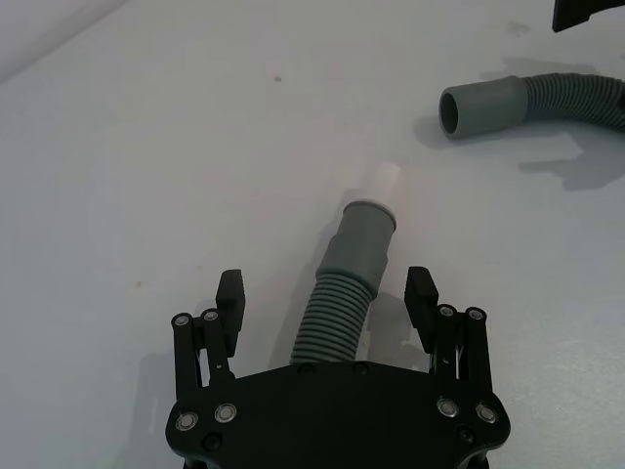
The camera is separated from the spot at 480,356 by 11.0 centimeters.
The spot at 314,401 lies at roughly 8.8 centimeters from the camera.
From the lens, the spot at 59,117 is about 20.7 centimeters away.
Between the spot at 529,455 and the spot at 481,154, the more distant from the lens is the spot at 481,154.
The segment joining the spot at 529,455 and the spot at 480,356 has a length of 4.4 centimeters.
